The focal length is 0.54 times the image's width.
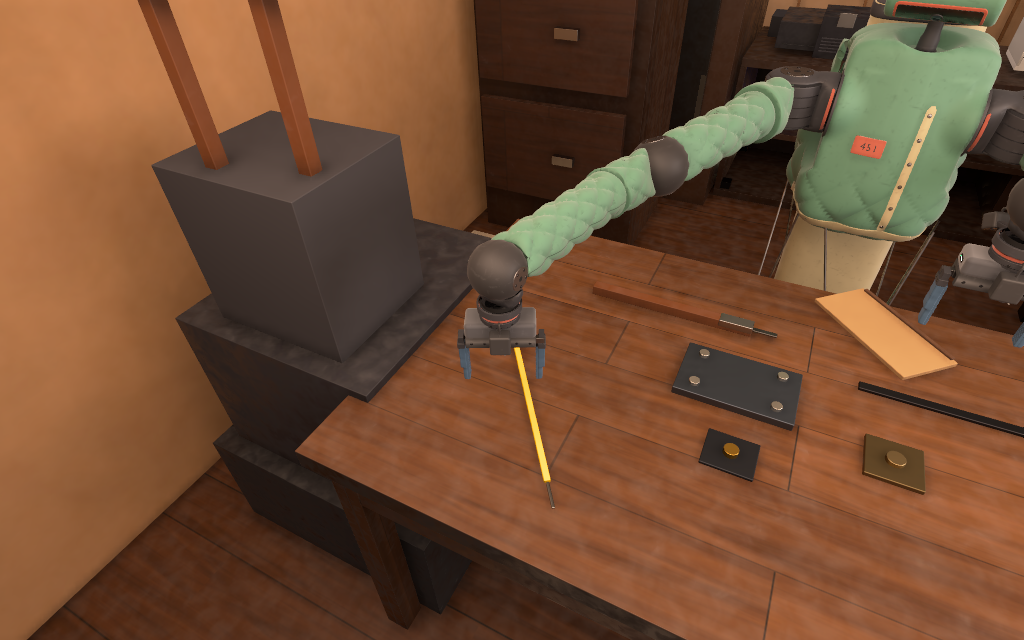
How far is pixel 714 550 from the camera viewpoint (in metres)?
0.856

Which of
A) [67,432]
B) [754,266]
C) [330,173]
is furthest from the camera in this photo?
[754,266]

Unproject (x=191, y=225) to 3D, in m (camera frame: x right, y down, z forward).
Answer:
(-0.629, -0.186, 1.108)

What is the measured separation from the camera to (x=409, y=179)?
2467 millimetres

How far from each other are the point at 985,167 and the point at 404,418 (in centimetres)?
298.8

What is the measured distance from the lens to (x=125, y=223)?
143.7 cm

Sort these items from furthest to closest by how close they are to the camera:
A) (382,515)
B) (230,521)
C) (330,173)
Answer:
(230,521), (382,515), (330,173)

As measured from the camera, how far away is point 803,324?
1.238 m

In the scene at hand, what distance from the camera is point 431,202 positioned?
8.771ft

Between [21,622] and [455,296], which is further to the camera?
[21,622]

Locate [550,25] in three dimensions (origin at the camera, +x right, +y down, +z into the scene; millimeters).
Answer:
(153, -1171, 2244)

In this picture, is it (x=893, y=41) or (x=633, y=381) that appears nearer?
(x=633, y=381)

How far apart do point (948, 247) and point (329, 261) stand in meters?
3.031

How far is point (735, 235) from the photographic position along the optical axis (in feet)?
9.541

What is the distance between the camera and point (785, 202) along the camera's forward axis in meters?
3.078

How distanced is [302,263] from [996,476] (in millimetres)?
1235

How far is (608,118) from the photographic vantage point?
2362 millimetres

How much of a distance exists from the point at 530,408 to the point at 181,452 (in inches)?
52.08

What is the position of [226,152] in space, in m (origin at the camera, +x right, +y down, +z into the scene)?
(-0.545, -0.320, 1.079)

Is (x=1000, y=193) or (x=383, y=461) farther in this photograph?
(x=1000, y=193)

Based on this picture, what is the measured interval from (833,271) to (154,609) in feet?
7.269

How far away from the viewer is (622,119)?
233.7 centimetres

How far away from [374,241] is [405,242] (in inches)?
4.28
